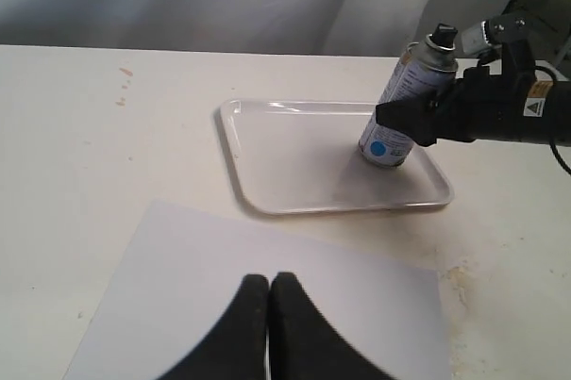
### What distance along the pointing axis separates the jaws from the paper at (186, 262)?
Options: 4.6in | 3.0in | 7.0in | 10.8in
10.8in

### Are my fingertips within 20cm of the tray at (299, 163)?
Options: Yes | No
No

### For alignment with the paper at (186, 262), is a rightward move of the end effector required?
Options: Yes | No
No

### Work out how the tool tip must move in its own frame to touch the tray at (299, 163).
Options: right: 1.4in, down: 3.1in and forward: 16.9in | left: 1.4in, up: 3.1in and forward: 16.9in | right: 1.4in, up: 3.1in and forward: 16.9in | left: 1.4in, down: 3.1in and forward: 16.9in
right: 1.4in, down: 3.1in and forward: 16.9in

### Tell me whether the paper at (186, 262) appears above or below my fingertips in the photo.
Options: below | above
above

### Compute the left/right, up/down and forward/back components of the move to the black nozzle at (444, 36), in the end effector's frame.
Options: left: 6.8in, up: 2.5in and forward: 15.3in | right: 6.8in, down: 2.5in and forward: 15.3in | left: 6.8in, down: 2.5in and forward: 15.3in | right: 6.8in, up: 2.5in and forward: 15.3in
right: 6.8in, up: 2.5in and forward: 15.3in

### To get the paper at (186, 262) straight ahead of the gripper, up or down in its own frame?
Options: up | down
down

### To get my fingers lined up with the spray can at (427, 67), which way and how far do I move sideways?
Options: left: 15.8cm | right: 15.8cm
right: 15.8cm

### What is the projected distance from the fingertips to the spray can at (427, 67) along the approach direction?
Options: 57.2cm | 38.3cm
38.3cm

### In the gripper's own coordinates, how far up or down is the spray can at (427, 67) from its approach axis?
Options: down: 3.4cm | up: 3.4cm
up: 3.4cm

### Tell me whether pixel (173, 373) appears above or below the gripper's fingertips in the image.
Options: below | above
below

